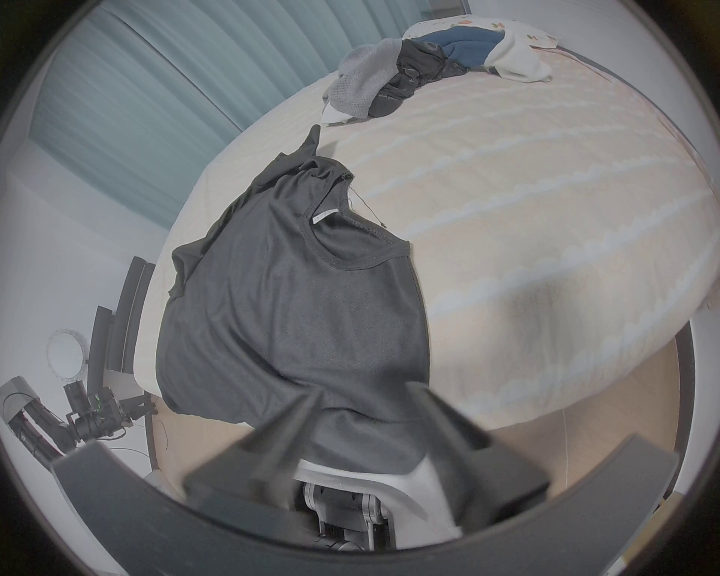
Operator: From this vantage point, how far off is the spot at (486, 271) (inches)? Roughly is fine.
Robot: approximately 5 inches
Operator: depth check: the spot at (326, 234) vs the spot at (327, 314), which is farther
Robot: the spot at (326, 234)
Operator: The spot at (371, 456): less than 10 inches from camera?
Robot: yes
Operator: Is the spot at (399, 269) further away from the camera than the spot at (514, 285)?
Robot: yes
Operator: Give an estimate of the distance between the spot at (326, 234) and the spot at (514, 285). Answer in inches. Roughly is fine.
Robot: approximately 7 inches
Operator: how about the spot at (327, 427), is it farther than 10 inches from the camera
Robot: no
